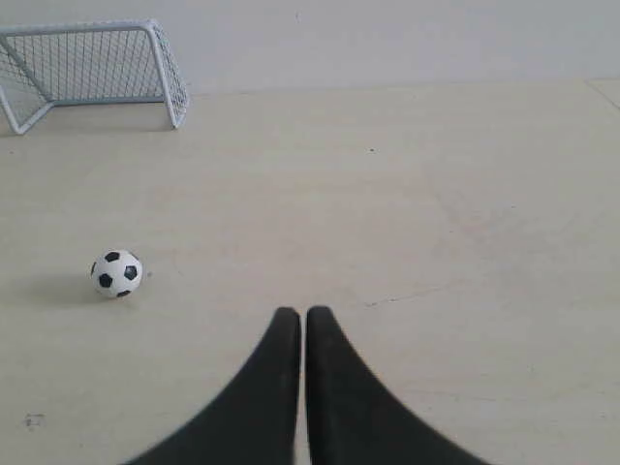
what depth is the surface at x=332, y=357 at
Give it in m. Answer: 0.090
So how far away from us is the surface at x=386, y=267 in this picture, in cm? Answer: 37.4
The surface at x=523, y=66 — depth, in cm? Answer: 63.3
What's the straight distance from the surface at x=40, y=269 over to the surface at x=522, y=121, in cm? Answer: 51.5
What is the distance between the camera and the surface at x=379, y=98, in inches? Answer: 24.6
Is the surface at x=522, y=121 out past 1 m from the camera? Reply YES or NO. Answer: NO
